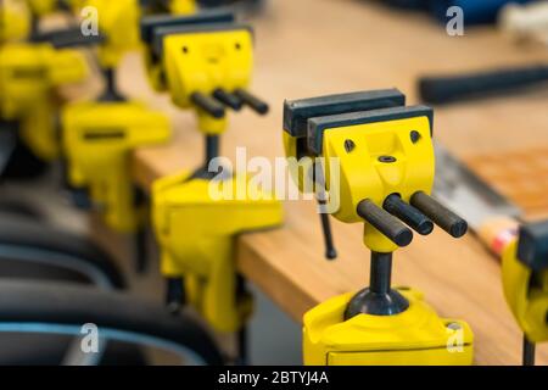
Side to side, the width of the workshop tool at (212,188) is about 8.4 cm.
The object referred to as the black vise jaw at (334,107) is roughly 6.9 cm long.
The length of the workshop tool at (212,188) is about 24.3 cm.
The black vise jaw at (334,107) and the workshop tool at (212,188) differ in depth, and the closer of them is the black vise jaw.
